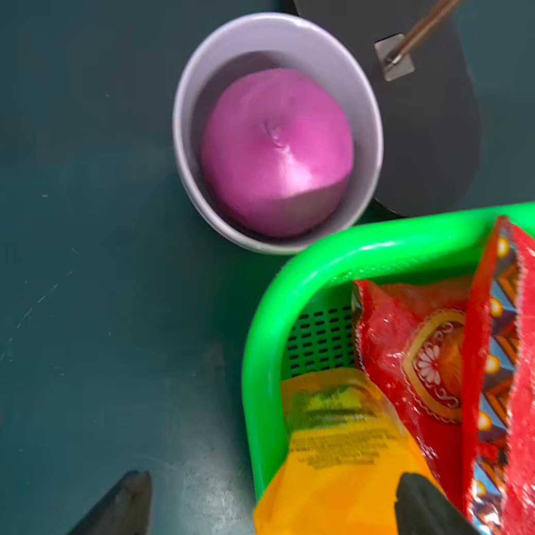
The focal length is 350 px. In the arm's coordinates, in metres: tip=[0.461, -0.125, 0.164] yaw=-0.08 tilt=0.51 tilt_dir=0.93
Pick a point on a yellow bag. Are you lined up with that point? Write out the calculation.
Yellow bag: pixel (326, 519)
Spot straight below the gripper: (212, 368)
Error right in the image ≈ 0.022 m
Error up in the image ≈ -0.018 m
Image right, in the arm's axes = (cos(yaw), sin(yaw)) = (cos(-0.08), sin(-0.08)) = (0.997, -0.080)
Image up, in the arm's axes = (-sin(yaw), cos(yaw)) = (0.080, 0.997)
Move = error right * image right + error up * image up = 0.022 * (0.997, -0.080) + (-0.018) * (0.080, 0.997) = (0.020, -0.020) m
Target = tip + move = (0.461, -0.125) + (0.020, -0.020) = (0.481, -0.145) m
Length of the move = sqrt(0.020^2 + (-0.020)^2) = 0.028 m
Lined up (within 0.02 m)? 0.028 >= 0.02, so no
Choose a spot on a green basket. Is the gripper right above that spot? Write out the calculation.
Green basket: pixel (425, 249)
Spot straight below the gripper: (212, 368)
Error right in the image ≈ 0.096 m
Error up in the image ≈ 0.070 m
Image right, in the arm's axes = (cos(yaw), sin(yaw)) = (cos(-0.08), sin(-0.08)) = (0.997, -0.080)
Image up, in the arm's axes = (-sin(yaw), cos(yaw)) = (0.080, 0.997)
Move = error right * image right + error up * image up = 0.096 * (0.997, -0.080) + 0.070 * (0.080, 0.997) = (0.101, 0.062) m
Target = tip + move = (0.461, -0.125) + (0.101, 0.062) = (0.562, -0.063) m
Length of the move = sqrt(0.101^2 + 0.062^2) = 0.119 m
Lined up (within 0.02 m)? 0.119 >= 0.02, so no
